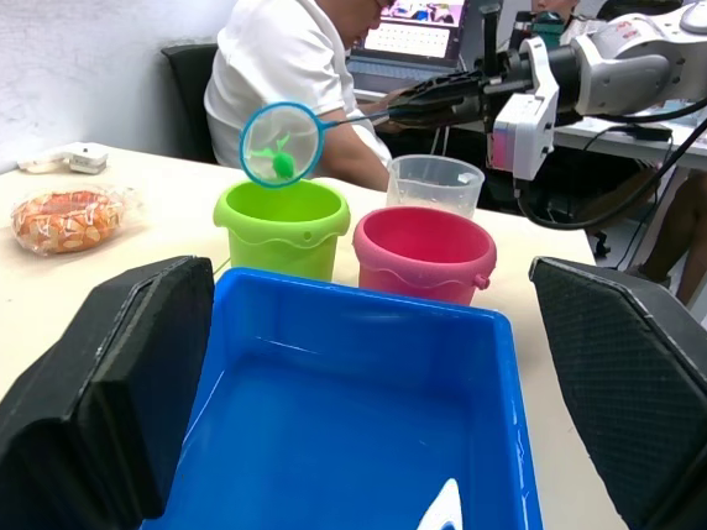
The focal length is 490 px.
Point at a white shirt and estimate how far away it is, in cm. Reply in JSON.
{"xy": [281, 52], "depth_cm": 81.2}
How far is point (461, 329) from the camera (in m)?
0.30
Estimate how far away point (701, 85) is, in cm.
30.6
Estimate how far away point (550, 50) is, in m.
0.34
